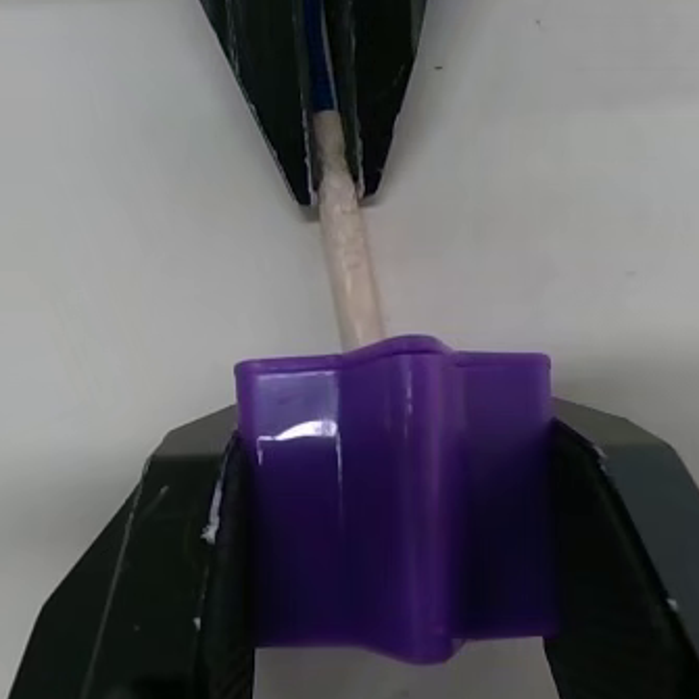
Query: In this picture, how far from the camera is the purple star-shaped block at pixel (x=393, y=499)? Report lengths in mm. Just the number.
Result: 75
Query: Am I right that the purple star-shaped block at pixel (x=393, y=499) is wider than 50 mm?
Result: no
